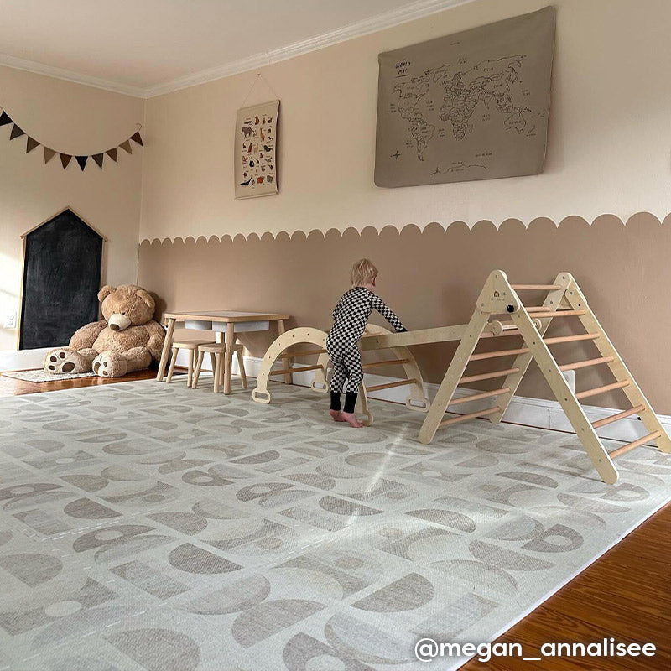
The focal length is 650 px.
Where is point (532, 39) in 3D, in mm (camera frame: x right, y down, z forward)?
(1023, -1538, 3385)

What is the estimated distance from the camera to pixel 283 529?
193 cm

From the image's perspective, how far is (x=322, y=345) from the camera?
3.58 meters

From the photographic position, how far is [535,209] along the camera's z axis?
135 inches

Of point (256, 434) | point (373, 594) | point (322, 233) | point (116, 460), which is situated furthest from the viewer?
point (322, 233)

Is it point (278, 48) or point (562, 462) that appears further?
point (278, 48)

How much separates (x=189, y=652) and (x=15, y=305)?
4441 mm

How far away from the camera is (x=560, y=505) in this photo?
7.30 ft

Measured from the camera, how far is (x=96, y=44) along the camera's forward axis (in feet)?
15.1

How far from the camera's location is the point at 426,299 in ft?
12.8

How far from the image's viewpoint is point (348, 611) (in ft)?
4.78

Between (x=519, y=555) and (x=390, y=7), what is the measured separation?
130 inches

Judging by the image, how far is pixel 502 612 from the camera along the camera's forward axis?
148 centimetres

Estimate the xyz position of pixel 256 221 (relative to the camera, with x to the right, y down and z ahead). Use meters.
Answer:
(-0.59, -0.86, 4.88)

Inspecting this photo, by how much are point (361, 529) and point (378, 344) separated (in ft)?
5.26

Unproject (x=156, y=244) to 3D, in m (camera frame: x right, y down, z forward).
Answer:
(-1.56, -0.79, 5.68)

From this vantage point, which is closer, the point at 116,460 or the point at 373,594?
the point at 373,594

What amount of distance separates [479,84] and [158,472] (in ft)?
8.69

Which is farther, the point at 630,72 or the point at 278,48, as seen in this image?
the point at 278,48

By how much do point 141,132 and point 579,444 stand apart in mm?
4546

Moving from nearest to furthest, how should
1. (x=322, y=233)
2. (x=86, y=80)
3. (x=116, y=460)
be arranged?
1. (x=116, y=460)
2. (x=322, y=233)
3. (x=86, y=80)

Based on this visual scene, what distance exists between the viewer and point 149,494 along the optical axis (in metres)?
2.21

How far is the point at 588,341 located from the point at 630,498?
1.16 meters
